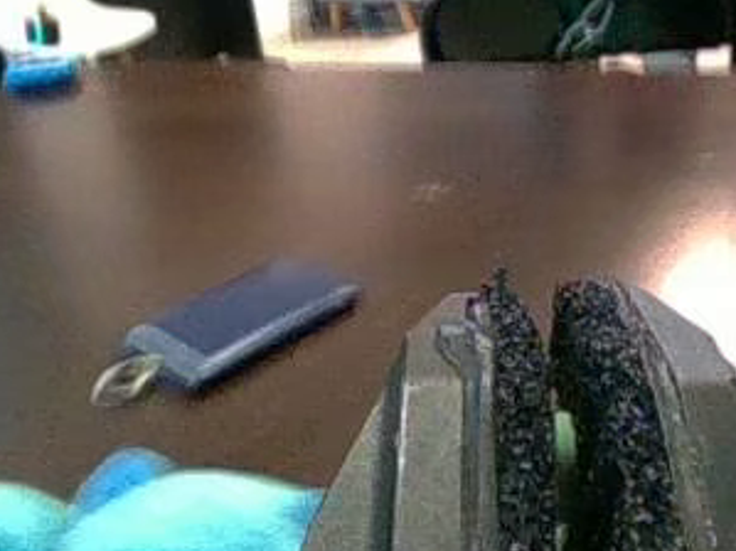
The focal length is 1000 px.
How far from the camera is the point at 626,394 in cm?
8.7

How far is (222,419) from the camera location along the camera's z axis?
39.9cm

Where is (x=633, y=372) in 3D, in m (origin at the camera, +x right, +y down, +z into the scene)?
(0.024, 0.009, 0.089)

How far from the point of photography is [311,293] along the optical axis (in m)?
0.462

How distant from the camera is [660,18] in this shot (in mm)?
1184

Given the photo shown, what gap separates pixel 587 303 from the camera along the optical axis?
10.3 cm

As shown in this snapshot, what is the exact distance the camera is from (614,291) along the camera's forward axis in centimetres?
10.5

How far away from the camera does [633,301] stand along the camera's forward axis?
102 mm

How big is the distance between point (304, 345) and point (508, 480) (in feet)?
1.186

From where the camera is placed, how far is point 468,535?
0.249 ft

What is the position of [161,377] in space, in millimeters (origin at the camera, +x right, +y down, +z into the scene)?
(-86, 42, 432)

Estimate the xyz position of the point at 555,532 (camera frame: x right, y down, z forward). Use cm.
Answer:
(1.5, 2.0, 7.8)

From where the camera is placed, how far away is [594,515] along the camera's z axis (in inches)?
3.30
